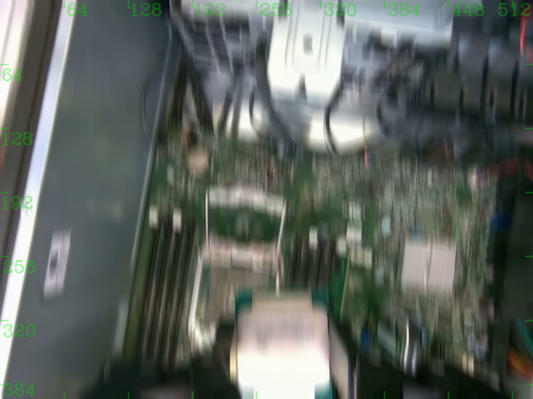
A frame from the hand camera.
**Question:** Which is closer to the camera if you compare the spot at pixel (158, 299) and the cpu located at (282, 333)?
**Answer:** the cpu located at (282, 333)

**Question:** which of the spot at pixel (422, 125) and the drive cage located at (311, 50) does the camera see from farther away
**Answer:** the spot at pixel (422, 125)

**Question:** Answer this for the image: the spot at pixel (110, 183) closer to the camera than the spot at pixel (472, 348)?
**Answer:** yes

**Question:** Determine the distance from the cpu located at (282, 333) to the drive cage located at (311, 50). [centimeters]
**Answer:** roughly 17.5 centimetres

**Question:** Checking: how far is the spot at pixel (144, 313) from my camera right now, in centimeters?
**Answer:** roughly 28.5 centimetres

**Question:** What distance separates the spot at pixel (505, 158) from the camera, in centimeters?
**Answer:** roughly 28.3 centimetres

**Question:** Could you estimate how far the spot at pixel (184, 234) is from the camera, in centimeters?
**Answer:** roughly 28.9 centimetres

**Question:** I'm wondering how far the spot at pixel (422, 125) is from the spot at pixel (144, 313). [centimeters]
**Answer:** roughly 29.6 centimetres

